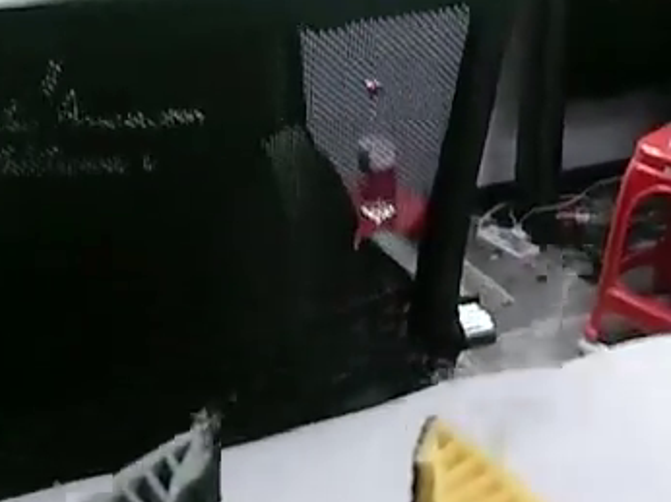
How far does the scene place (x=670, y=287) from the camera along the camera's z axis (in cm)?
162.7

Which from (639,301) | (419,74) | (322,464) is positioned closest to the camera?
(322,464)

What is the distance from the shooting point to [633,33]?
1.907m

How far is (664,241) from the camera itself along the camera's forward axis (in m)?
1.607

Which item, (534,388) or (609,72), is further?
(609,72)

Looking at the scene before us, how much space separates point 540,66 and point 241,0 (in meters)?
1.561

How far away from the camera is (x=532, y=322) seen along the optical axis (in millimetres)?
1635

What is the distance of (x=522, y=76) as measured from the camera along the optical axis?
1.997 meters

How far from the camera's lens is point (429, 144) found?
0.588m

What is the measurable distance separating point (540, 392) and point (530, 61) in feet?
5.347

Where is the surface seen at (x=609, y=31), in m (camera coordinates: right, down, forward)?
(0.567, -0.454, 1.895)

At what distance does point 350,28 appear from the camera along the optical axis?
20.09 inches

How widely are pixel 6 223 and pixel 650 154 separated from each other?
1213mm

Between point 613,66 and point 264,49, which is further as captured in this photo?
point 613,66

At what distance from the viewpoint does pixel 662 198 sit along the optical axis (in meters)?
1.585

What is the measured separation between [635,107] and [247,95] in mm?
1672

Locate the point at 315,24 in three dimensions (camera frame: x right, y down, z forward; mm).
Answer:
(-12, -128, 500)

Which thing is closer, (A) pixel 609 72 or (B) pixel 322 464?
(B) pixel 322 464

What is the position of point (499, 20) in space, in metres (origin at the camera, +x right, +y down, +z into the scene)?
(0.099, -0.140, 0.547)

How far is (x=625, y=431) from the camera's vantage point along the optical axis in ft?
1.348

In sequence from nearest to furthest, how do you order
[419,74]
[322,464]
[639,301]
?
1. [322,464]
2. [419,74]
3. [639,301]

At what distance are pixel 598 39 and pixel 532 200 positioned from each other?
0.371 m

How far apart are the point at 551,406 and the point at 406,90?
0.731 feet
